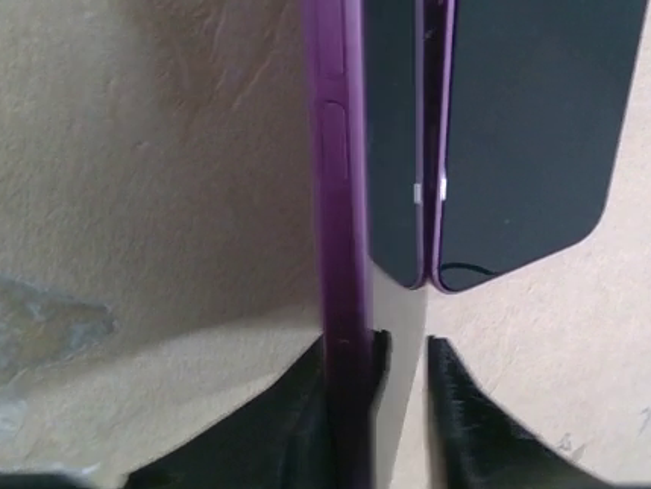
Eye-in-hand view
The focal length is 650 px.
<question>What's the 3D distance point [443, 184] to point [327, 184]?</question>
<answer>77mm</answer>
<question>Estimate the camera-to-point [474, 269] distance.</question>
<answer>181mm</answer>
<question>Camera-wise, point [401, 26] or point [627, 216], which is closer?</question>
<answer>point [401, 26]</answer>
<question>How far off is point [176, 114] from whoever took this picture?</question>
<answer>127mm</answer>
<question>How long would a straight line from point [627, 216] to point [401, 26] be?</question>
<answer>134mm</answer>
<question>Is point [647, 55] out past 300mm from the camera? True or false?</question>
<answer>false</answer>
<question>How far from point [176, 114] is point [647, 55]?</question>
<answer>146mm</answer>
